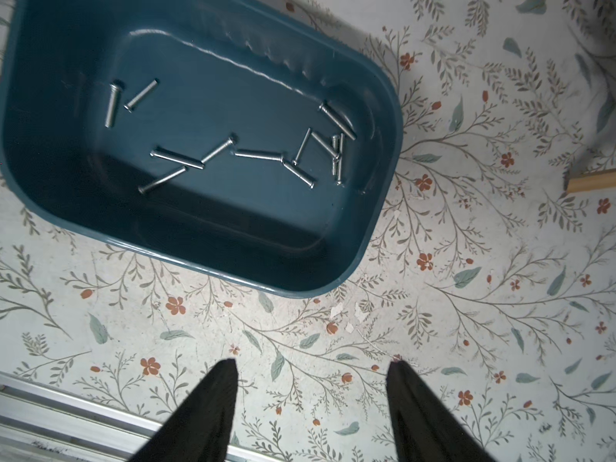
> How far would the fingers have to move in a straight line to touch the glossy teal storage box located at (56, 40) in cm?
24.9 cm
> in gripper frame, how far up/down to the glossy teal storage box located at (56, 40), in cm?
up: 11.4 cm
